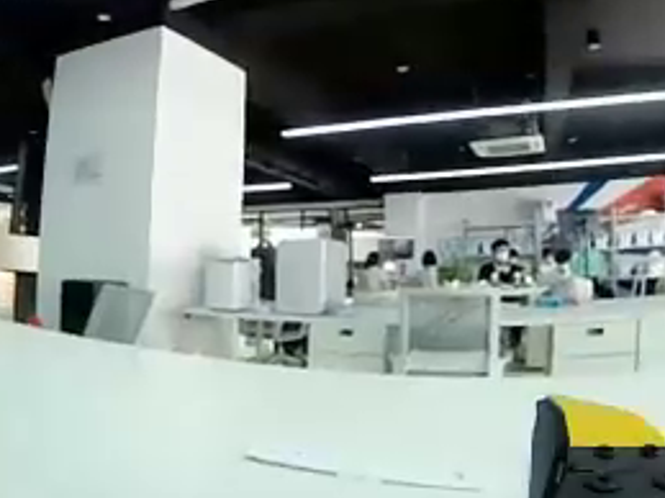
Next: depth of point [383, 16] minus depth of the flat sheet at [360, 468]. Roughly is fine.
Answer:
The camera's distance to point [383, 16] is greater than its distance to the flat sheet at [360, 468] by 2.9 metres.
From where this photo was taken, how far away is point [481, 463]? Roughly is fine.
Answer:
From the look of it, point [481, 463] is 0.6 metres from the camera.
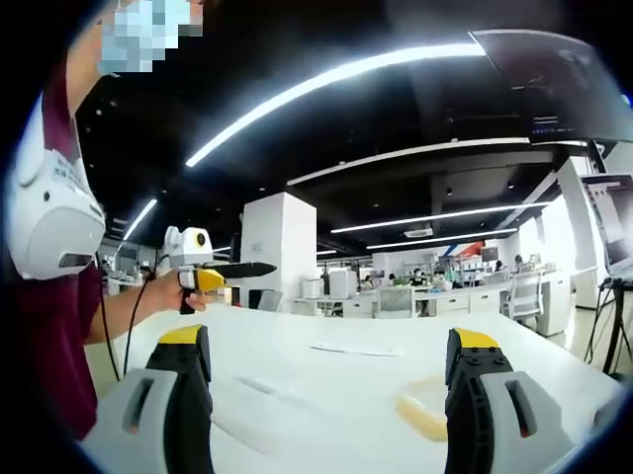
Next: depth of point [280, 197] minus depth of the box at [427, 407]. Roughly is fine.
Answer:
The camera's distance to point [280, 197] is greater than its distance to the box at [427, 407] by 3.3 metres.
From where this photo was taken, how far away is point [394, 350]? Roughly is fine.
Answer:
From the look of it, point [394, 350] is 0.6 metres from the camera.
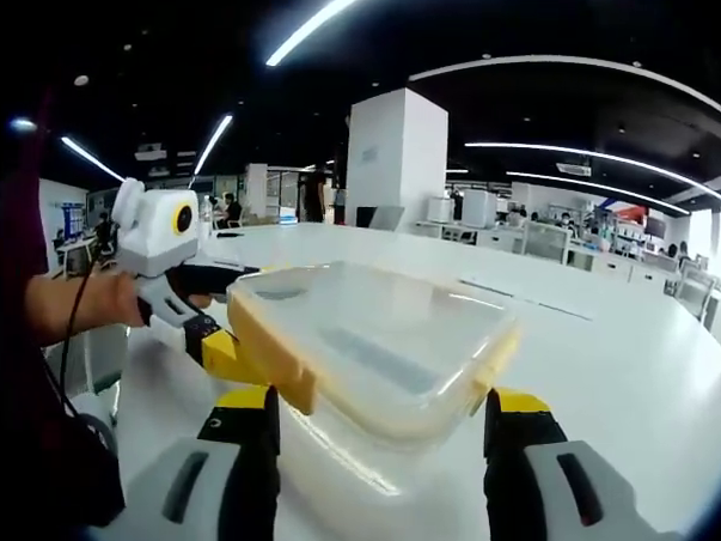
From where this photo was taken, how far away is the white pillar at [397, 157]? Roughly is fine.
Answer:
From the look of it, the white pillar at [397, 157] is 3.0 metres from the camera.
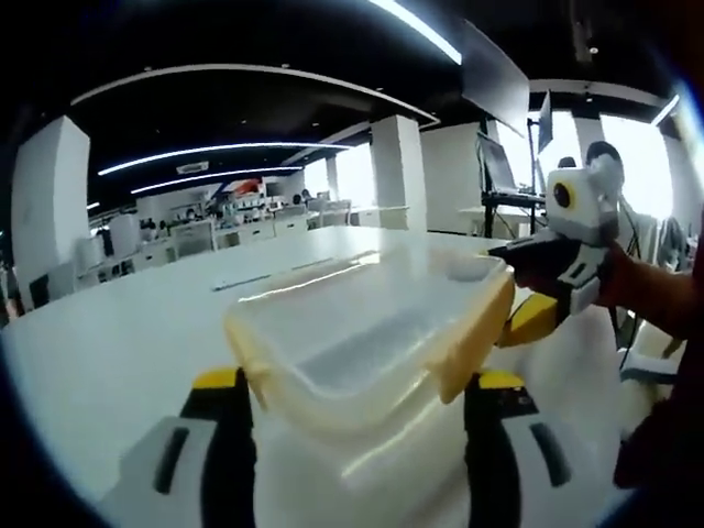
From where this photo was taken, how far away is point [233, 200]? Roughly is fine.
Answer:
From the look of it, point [233, 200] is 5.0 metres from the camera.
